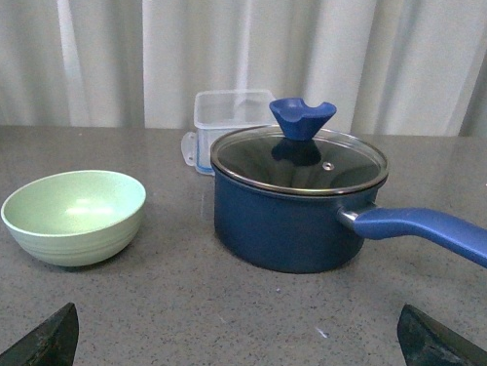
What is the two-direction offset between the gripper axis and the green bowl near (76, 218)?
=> Aligning the claw with the green bowl near (76, 218) in the gripper's own frame takes 14.6 cm to the left and 13.8 cm down.
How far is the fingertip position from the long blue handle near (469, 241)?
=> roughly 21.9 cm
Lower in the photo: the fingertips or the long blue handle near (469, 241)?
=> In the photo, the fingertips appear lower than the long blue handle near (469, 241).
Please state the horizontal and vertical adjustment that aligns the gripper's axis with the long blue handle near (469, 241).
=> Go 16.4 cm to the right and 6.1 cm down.
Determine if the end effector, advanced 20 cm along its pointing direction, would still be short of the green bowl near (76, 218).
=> Yes.
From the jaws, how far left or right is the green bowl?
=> That's 14.6 cm to the left.
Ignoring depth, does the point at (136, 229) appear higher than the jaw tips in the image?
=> Yes.
